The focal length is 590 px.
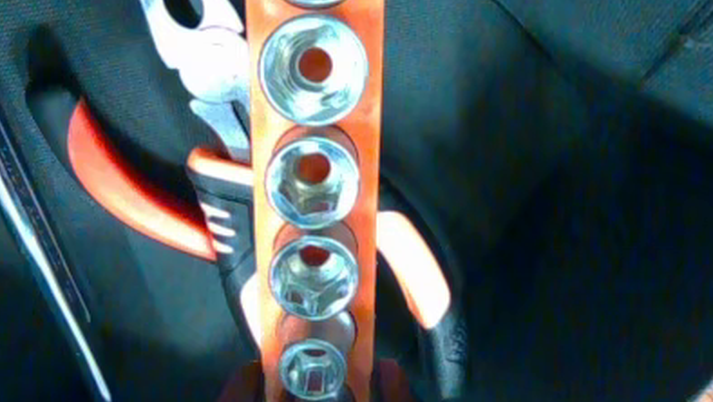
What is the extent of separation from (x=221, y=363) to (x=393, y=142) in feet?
0.280

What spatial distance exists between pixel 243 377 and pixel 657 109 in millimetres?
130

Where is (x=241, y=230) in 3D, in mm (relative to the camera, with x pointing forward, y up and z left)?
(133, -7, 26)

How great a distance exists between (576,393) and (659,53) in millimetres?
88

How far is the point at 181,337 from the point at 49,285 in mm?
45

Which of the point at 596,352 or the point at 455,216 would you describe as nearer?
the point at 596,352

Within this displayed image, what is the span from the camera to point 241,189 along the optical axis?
0.424 feet

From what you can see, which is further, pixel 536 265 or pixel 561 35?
pixel 536 265

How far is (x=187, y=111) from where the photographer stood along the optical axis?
0.471 ft

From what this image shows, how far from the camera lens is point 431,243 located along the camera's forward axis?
14.7cm

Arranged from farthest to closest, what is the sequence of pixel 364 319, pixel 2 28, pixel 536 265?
pixel 536 265, pixel 2 28, pixel 364 319

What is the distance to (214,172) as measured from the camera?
0.424 feet

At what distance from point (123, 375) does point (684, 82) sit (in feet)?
0.539

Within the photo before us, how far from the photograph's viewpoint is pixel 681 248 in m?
0.157

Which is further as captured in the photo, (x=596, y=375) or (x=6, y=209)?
(x=596, y=375)

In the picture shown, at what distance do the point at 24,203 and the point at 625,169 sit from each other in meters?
0.166

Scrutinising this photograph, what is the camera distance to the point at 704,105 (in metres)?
0.139

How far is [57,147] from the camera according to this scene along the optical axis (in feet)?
0.424

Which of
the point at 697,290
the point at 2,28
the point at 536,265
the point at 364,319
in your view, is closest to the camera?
the point at 364,319

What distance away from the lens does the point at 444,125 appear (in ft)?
0.579

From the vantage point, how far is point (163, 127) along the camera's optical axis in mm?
143

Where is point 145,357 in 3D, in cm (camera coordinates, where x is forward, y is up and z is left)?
(16.9, -4.6, 6.2)

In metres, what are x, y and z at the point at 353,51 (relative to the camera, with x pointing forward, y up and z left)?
(0.067, 0.017, 0.000)
